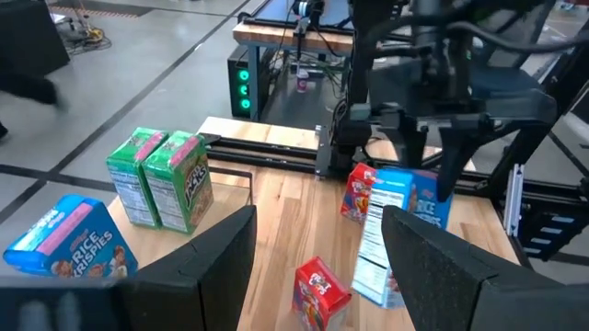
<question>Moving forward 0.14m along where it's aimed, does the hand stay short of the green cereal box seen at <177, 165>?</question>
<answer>Yes.</answer>
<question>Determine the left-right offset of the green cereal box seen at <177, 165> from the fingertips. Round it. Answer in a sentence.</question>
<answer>With respect to the gripper tips, the lateral displacement of the green cereal box seen at <177, 165> is 15cm to the left.</answer>
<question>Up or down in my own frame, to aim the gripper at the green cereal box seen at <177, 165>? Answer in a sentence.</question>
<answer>In the tool frame, pointing straight at the green cereal box seen at <177, 165> requires the gripper to move down.</answer>
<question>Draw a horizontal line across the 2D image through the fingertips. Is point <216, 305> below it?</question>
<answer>Yes.</answer>
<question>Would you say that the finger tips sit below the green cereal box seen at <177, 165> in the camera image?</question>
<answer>Yes.</answer>
